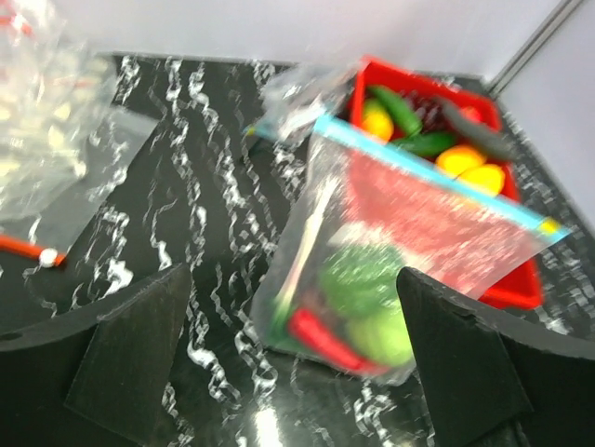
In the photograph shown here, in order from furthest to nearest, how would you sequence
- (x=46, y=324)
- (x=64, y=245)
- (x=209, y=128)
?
1. (x=209, y=128)
2. (x=64, y=245)
3. (x=46, y=324)

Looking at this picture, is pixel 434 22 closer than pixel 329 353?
No

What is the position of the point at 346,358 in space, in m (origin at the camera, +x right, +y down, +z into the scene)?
(0.053, 0.147, 0.407)

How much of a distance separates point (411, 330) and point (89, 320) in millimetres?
99

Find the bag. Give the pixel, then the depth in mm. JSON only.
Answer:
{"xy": [409, 242], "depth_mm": 364}

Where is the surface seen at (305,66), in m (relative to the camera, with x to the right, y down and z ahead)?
(0.010, -0.256, 0.578)

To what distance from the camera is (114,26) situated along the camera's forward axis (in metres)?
0.577

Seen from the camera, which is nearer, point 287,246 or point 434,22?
point 287,246

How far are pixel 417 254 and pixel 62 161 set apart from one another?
17.67 inches

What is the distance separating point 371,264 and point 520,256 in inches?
5.87

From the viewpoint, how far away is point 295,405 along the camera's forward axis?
1.347 feet

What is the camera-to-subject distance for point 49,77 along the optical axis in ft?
1.543

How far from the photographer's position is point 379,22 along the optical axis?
0.706 m

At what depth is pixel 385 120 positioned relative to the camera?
0.624 meters

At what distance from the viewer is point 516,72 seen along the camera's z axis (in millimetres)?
893

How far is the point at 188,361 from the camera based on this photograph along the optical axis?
1.322 ft

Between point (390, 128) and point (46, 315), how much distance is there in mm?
559

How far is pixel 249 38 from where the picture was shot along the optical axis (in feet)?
2.168
